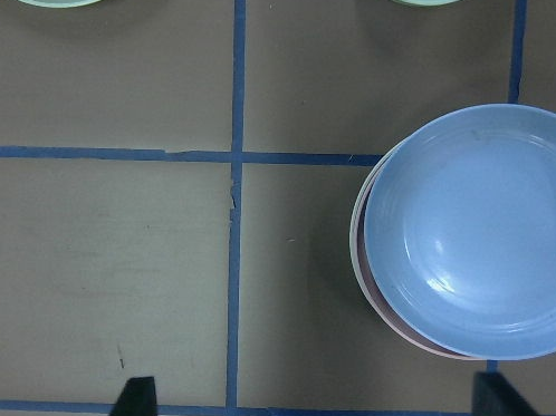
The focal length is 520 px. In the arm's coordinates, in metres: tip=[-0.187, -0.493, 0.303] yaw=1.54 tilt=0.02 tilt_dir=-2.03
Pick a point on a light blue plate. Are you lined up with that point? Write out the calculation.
Light blue plate: pixel (495, 218)
Spot straight below the gripper: (290, 229)
Gap right in the picture ~ 0.174 m
Gap up in the picture ~ 0.012 m
Picture right, in the arm's axes = (cos(yaw), sin(yaw)) = (cos(1.54), sin(1.54)) = (0.031, 1.000)
Picture up, in the arm's axes = (-sin(yaw), cos(yaw)) = (-1.000, 0.031)
Move = gap right * picture right + gap up * picture up = 0.174 * (0.031, 1.000) + 0.012 * (-1.000, 0.031) = (-0.007, 0.174) m
Target = tip + move = (-0.187, -0.493) + (-0.007, 0.174) = (-0.194, -0.319) m
Length of the move = sqrt((-0.007)**2 + 0.174**2) = 0.174 m
Lined up (within 0.02 m)? 0.174 >= 0.02, so no
